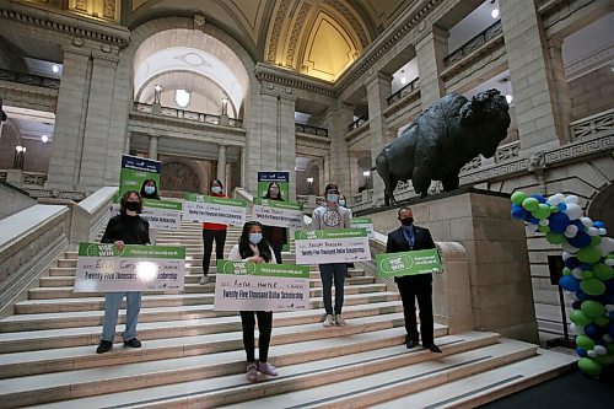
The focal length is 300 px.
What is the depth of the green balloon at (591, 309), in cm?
364.5
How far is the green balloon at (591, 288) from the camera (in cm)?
364.6
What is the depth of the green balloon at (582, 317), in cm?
378.5
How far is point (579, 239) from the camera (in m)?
3.645
